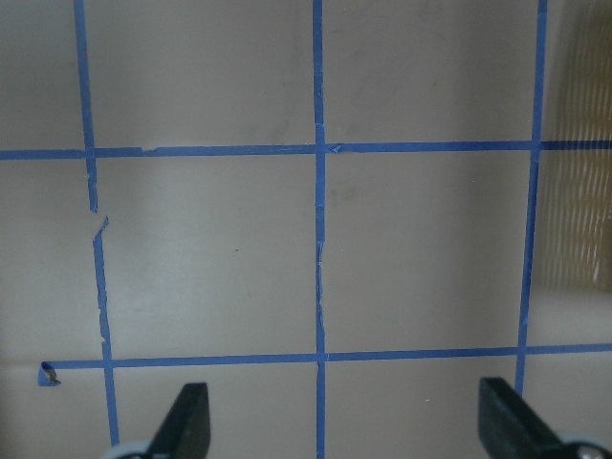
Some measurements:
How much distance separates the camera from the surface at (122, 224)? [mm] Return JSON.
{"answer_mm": 483}
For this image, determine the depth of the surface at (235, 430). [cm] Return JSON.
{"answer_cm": 52.8}
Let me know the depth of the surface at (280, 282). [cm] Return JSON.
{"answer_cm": 50.1}
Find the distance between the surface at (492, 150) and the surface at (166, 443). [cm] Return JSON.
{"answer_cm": 46.6}
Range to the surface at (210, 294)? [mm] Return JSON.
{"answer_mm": 500}
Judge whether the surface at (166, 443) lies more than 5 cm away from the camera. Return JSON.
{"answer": true}
